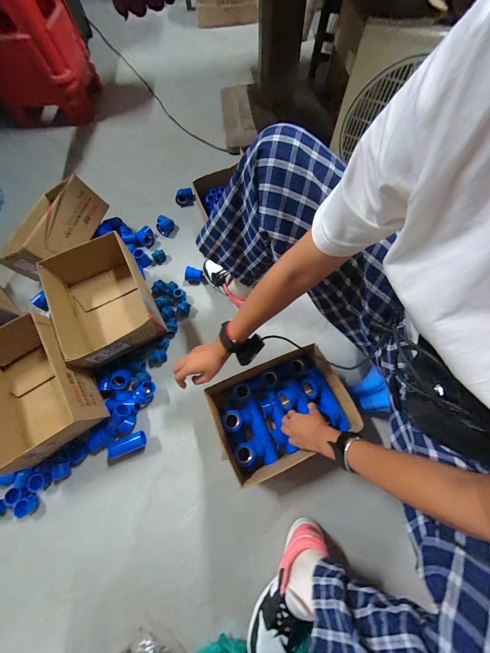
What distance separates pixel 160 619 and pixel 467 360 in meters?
0.750

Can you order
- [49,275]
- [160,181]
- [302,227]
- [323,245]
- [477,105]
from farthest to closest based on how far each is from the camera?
[160,181] → [49,275] → [302,227] → [323,245] → [477,105]

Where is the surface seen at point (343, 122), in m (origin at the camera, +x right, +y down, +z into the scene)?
(0.301, -0.627, 0.731)

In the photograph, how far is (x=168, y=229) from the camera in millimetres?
891

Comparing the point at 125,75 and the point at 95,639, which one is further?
the point at 125,75

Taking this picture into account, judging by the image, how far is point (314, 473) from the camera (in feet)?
1.954

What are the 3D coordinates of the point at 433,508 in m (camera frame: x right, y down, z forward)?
(0.213, 0.206, 0.269)

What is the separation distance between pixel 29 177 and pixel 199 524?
58.33 inches

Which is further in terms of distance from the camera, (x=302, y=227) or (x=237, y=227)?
(x=237, y=227)

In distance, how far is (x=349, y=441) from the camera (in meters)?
0.399

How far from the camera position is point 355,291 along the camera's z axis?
1.288 ft

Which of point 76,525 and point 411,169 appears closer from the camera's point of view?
point 411,169

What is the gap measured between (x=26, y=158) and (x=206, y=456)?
1378mm

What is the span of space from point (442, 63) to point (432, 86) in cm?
1.2

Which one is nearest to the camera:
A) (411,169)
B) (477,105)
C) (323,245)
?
(477,105)

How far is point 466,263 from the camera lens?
0.178 metres

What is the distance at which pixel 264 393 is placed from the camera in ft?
2.071

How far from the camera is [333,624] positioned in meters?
0.365

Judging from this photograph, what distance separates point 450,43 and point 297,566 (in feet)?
2.329

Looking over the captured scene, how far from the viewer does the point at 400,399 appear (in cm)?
39.9

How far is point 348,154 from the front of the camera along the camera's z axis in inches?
31.16

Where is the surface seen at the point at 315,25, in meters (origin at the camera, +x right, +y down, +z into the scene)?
(0.395, -1.695, 1.343)

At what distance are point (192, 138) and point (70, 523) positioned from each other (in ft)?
4.776
